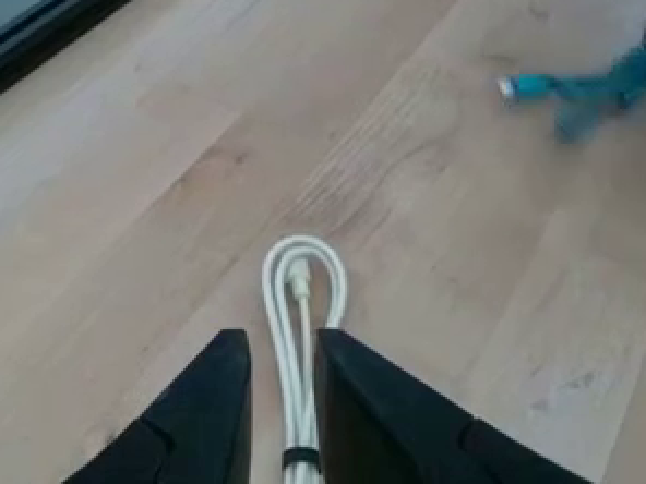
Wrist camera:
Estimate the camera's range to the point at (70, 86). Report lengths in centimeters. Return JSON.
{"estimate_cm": 34.0}
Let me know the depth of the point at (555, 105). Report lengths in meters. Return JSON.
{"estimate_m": 0.350}
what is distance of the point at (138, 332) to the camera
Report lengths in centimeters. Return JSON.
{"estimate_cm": 25.1}
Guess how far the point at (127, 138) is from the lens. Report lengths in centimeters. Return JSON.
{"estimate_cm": 31.7}
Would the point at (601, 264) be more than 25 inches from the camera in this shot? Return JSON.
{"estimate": false}
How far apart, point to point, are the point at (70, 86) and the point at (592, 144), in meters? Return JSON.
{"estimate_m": 0.246}
